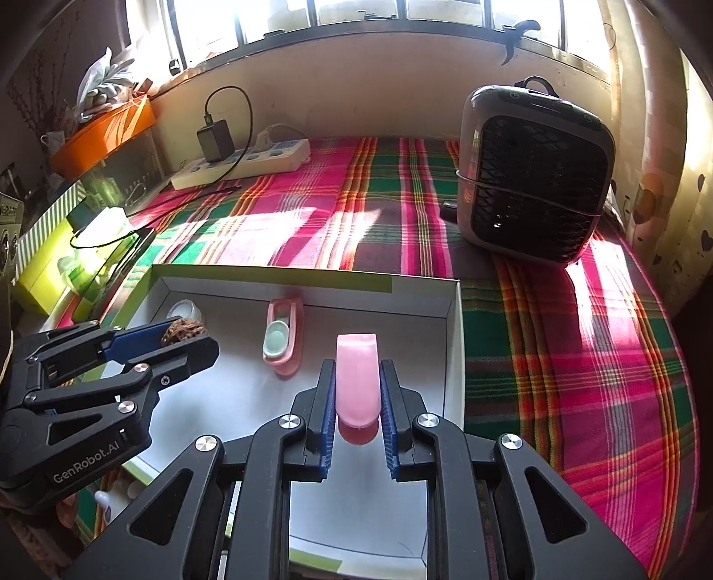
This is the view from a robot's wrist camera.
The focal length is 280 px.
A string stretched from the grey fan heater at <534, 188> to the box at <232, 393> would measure 0.234 metres.
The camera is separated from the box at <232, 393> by 0.149 metres.
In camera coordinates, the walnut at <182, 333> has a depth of 0.127 metres.
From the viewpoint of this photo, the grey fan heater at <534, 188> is 0.142 metres away.
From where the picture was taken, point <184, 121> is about 0.393 metres away.
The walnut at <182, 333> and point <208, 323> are 0.060 metres apart.
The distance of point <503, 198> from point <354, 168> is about 0.222 metres.
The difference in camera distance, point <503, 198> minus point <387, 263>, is -0.048 metres.
